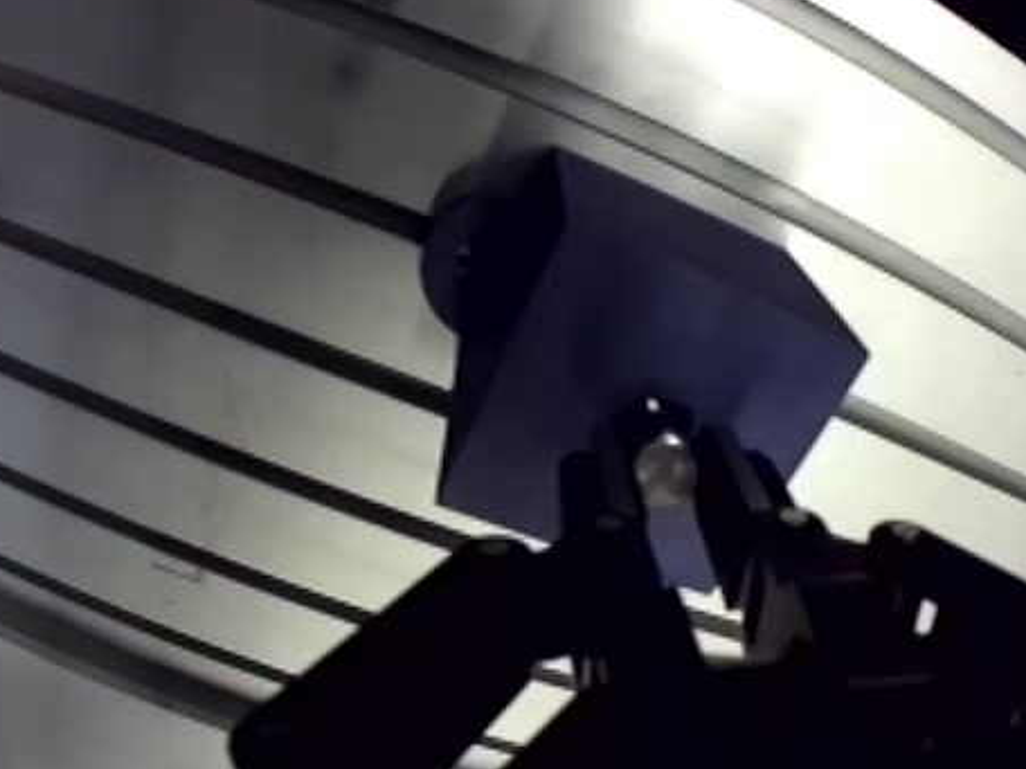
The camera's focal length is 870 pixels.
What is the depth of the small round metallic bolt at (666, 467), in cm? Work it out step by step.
True size ≈ 1.5 cm
Opposite edges: (666, 432), (666, 507)
Size in the image = 507 - 432 = 75 px
Distance from the camera = focal length * true size / size in the image = 870 * 1.5 / 75 = 17.4 cm
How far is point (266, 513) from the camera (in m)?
0.292
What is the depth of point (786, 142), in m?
0.226
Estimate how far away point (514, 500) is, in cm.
19.5
